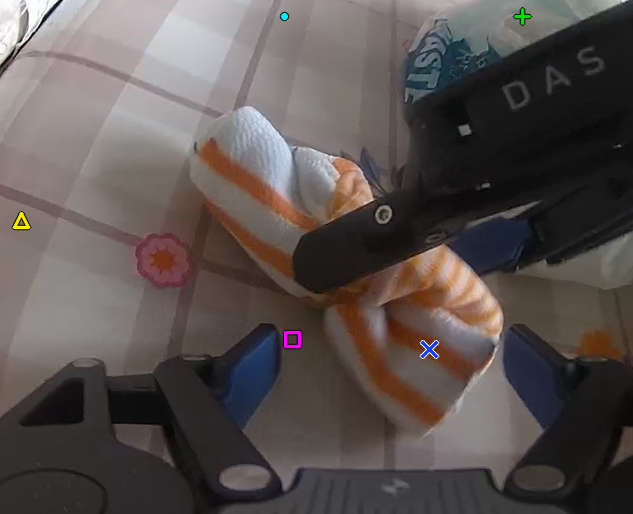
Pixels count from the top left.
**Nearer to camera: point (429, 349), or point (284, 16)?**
point (429, 349)

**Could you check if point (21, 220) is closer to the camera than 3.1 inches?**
No

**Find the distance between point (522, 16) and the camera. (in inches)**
9.4

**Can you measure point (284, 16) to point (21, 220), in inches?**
7.4

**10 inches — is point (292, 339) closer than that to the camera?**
Yes

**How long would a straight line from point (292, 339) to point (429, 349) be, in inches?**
1.9

